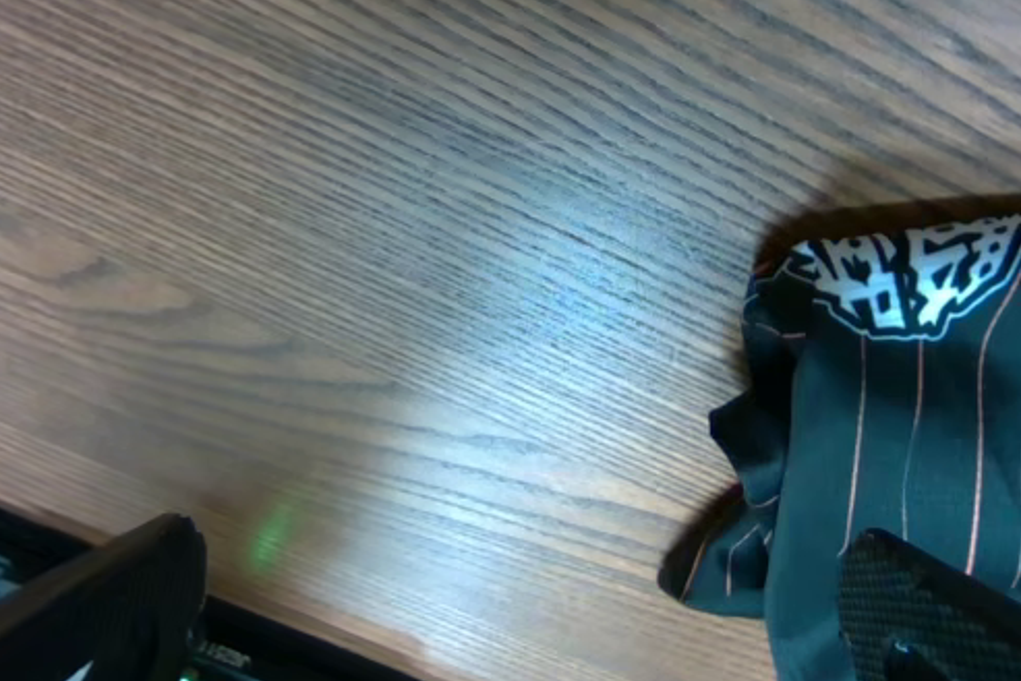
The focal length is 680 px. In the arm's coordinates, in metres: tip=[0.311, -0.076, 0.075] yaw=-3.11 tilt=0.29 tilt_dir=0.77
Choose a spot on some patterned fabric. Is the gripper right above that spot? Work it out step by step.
Patterned fabric: at (959, 417)
Going straight down, the gripper lands at: (600, 250)
Gap right in the picture ≈ 0.074 m
Gap up in the picture ≈ -0.005 m
Picture right, in the arm's axes = (cos(yaw), sin(yaw)) = (cos(-3.11), sin(-3.11)) = (-1.000, -0.032)
Picture up, in the arm's axes = (-sin(yaw), cos(yaw)) = (0.032, -1.000)
Move = gap right × picture right + gap up × picture up = 0.074 × (-1.000, -0.032) + (-0.005) × (0.032, -1.000) = (-0.074, 0.003) m
New position = tip + move = (0.311, -0.076) + (-0.074, 0.003) = (0.237, -0.073) m
Length of the move = √((-0.074)² + 0.003²) = 0.074 m
Lined up (within 0.02 m)? 0.074 ≥ 0.02, so no
